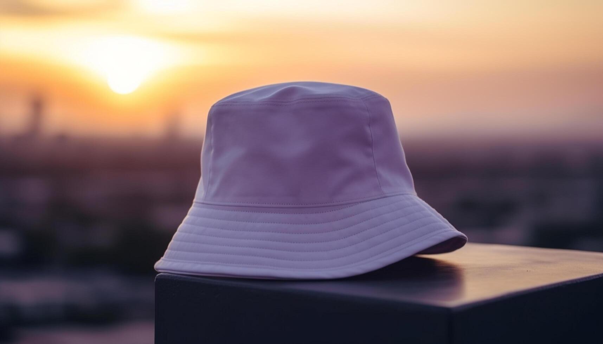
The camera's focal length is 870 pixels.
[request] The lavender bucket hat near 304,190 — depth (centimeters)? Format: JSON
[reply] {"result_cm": 81.4}
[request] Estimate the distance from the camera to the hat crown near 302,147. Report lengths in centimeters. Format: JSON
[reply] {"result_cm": 82.3}
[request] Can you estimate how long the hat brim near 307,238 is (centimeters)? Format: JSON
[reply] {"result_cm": 27.2}
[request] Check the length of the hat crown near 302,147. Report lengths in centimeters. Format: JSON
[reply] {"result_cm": 19.2}
